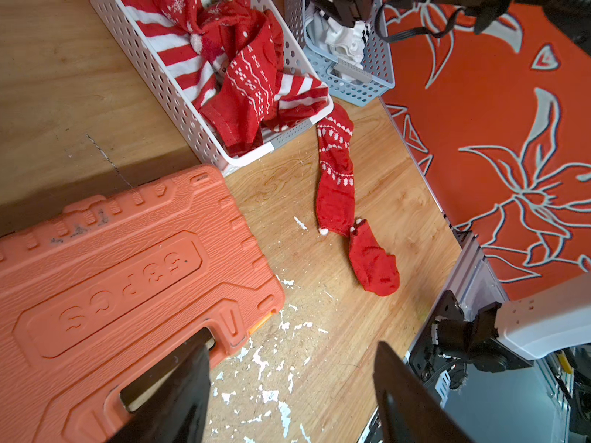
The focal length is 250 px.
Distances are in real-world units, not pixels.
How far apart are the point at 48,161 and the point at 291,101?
1.005 ft

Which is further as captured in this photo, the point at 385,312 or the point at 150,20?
the point at 385,312

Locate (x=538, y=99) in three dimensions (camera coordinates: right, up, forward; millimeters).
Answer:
(470, 222, 484)

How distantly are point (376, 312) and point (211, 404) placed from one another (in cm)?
29.0

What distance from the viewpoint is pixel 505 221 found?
624 mm

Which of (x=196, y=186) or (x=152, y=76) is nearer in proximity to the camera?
(x=196, y=186)

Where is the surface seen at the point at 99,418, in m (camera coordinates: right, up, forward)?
(-0.156, -0.146, 0.197)

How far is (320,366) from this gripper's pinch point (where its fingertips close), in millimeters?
312

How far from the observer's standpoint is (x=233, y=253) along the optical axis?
0.280 m

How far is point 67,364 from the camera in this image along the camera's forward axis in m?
0.194

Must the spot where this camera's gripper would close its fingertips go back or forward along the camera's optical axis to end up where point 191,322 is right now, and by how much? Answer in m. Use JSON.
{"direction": "forward", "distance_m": 0.146}

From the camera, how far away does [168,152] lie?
320 mm

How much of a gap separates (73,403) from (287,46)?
465 millimetres

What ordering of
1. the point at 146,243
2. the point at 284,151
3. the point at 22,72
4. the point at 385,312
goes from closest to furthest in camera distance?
1. the point at 146,243
2. the point at 22,72
3. the point at 284,151
4. the point at 385,312

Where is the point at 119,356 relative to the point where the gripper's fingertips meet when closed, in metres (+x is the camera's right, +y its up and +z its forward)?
(-0.148, -0.059, 0.114)

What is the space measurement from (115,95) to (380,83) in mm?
426

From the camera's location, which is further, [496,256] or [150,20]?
[496,256]

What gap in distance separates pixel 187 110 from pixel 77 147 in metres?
0.128

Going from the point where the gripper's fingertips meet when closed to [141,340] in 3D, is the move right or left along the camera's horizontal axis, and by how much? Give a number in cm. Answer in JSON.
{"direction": "left", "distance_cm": 13.5}

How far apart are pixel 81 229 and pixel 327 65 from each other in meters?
0.418

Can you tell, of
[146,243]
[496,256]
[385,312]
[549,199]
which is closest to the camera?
[146,243]

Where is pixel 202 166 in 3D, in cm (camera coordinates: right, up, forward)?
(-10.7, 6.0, 28.4)

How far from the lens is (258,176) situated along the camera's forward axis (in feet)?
1.254

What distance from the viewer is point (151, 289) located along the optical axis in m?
0.233

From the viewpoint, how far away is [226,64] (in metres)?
0.318

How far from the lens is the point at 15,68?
0.841 feet

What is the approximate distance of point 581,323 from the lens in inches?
12.71
